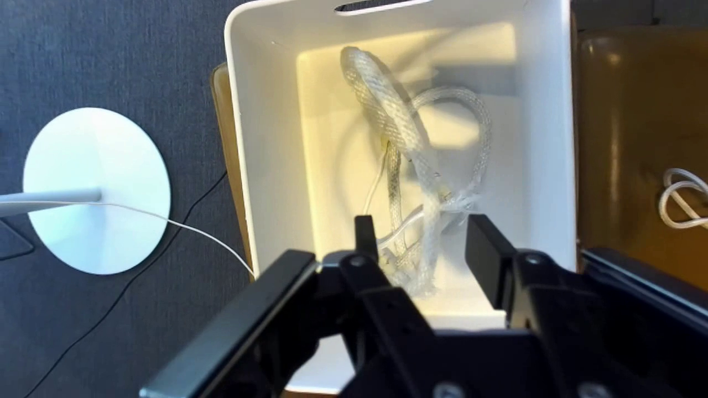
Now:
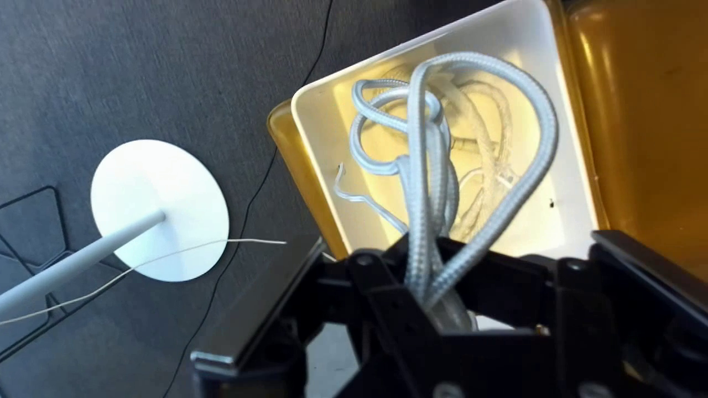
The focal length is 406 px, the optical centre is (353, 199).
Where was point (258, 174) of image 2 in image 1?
[215, 178]
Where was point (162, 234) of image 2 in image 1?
[91, 216]
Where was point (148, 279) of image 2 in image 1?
[60, 263]
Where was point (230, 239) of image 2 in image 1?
[163, 240]
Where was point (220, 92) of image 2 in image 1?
[202, 82]
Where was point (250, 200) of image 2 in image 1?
[195, 202]
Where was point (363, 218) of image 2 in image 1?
[284, 211]
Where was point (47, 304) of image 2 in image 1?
out of view
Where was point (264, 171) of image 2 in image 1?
[222, 176]
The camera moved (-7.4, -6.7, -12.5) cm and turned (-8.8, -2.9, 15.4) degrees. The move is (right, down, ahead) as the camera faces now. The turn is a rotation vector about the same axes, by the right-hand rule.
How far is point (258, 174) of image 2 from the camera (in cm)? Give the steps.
Match in image 1: (215, 178)
Lens distortion: small
Without the rotation = (215, 178) rotated by (8.8, 2.9, -15.4) degrees = (227, 151)
Disparity in x = 227 - 258 = -31 px
Pixels from centre = 227 - 353 = -126 px
Depth = (focal length · move right - pixels from centre · move ahead) / disparity = (406 · (-7.4) - (-126) · (-12.5)) / (-31) = (-3004.4 - 1575) / (-31) = -4579.4 / (-31) = 147.7 cm
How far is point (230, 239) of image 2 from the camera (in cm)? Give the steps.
Match in image 1: (163, 240)
Lens distortion: small
Without the rotation = (163, 240) rotated by (8.8, 2.9, -15.4) degrees = (198, 223)
Disparity in x = 198 - 230 = -32 px
Pixels from centre = 198 - 353 = -155 px
Depth = (focal length · move right - pixels from centre · move ahead) / disparity = (406 · (-7.4) - (-155) · (-12.5)) / (-32) = (-3004.4 - 1937.5) / (-32) = -4941.9 / (-32) = 154.4 cm
